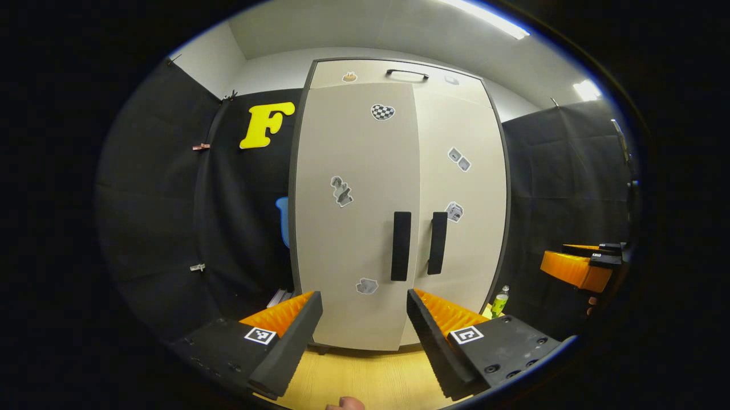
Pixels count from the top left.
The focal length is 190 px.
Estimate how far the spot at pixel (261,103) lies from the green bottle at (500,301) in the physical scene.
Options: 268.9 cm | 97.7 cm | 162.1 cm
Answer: 162.1 cm
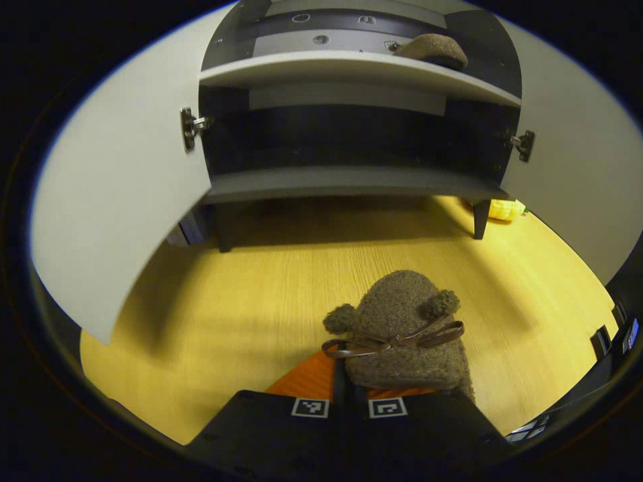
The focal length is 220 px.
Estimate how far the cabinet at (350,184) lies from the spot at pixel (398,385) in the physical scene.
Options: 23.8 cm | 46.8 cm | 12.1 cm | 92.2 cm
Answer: 23.8 cm
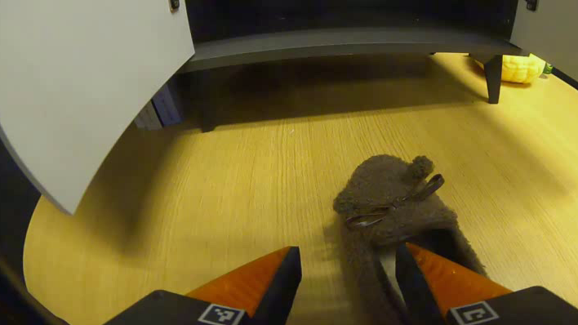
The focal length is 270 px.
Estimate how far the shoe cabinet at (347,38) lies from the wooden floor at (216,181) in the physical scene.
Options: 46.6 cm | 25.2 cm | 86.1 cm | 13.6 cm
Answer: 25.2 cm
